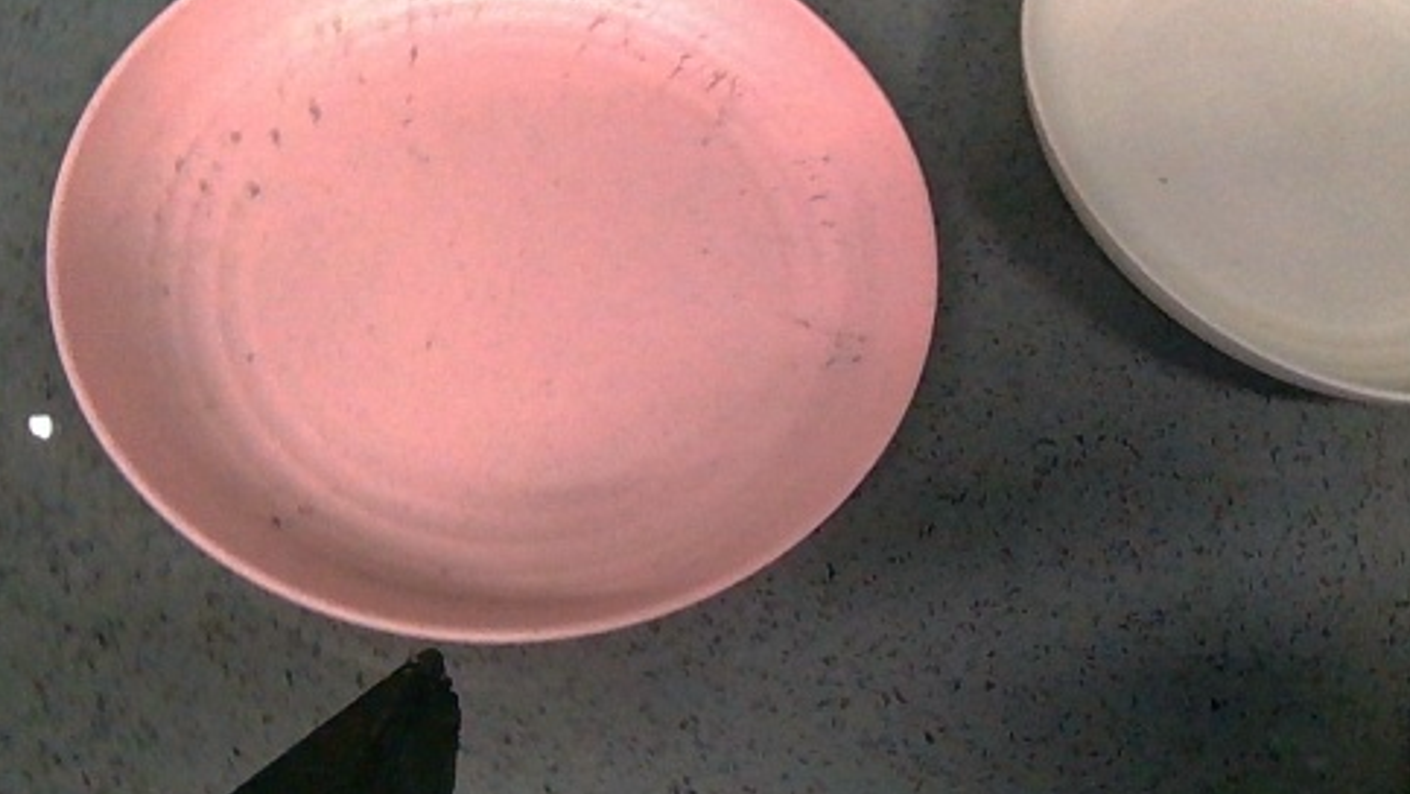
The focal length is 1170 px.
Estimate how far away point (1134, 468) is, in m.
0.339
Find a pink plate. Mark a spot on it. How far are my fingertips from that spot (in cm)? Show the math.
Where the fingertips would meet: at (927, 697), depth ≈ 10.2 cm
Pink plate: at (491, 246), depth ≈ 33.5 cm
Ahead = object depth − fingertip depth = 33.5 − 10.2 = 23.3 cm
Right of the fingertips ≈ -10.5 cm
Down from the fingertips ≈ -8.1 cm
Distance = √(ahead² + right² + down²) = √(23.3² + (-10.5)² + (-8.1)²) = 26.8 cm
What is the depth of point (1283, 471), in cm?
34.7
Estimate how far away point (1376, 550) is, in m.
0.340
